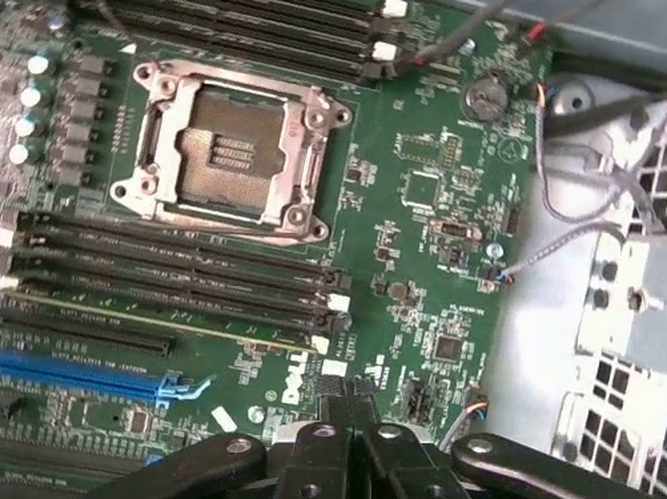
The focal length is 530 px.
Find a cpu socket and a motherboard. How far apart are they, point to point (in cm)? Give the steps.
Cpu socket: at (232, 141), depth ≈ 24.5 cm
Motherboard: at (181, 205), depth ≈ 24.2 cm
Offset across the image ≈ 3.8 cm
Depth offset = 24.5 - 24.2 = 0.3 cm
Distance = √(offset across the image² + depth offset²) = √(3.8² + 0.3²) = 3.8 cm
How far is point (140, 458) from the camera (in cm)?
25.0
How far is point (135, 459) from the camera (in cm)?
24.9
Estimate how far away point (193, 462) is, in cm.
9.2
